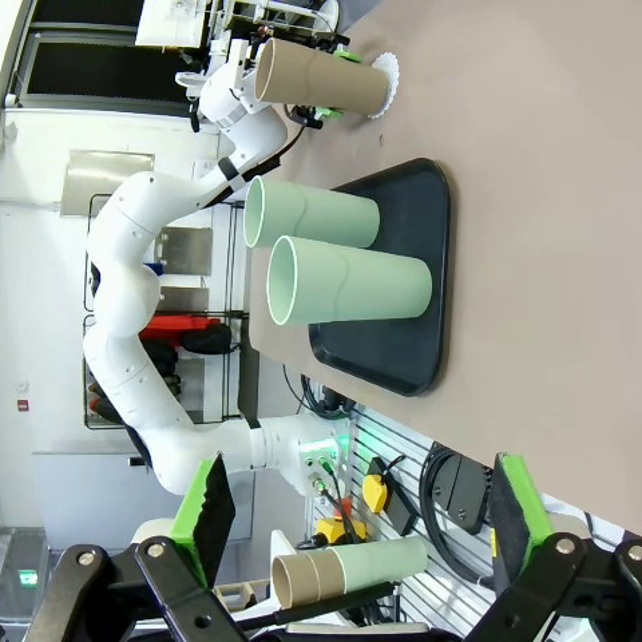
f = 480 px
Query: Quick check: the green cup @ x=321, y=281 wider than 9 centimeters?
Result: no
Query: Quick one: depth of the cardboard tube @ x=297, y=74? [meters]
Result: 0.525 meters
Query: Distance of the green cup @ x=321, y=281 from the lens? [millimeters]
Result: 441 millimeters
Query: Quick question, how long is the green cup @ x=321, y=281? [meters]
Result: 0.172 meters
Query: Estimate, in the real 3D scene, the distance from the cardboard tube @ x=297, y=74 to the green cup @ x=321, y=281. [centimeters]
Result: 28.2 centimeters
